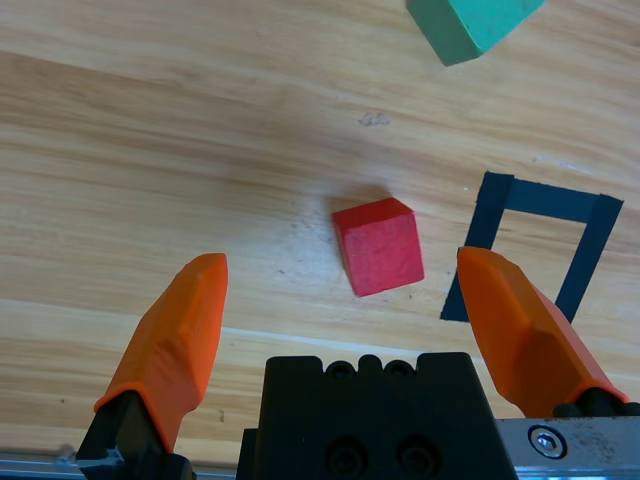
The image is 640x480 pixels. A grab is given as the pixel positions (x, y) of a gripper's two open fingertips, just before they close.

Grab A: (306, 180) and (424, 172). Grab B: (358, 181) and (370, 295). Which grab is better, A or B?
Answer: B

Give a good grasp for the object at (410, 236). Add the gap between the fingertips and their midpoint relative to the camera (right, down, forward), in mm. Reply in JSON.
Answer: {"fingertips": [[320, 253], [421, 226]], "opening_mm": 63, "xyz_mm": [31, -2, 237]}

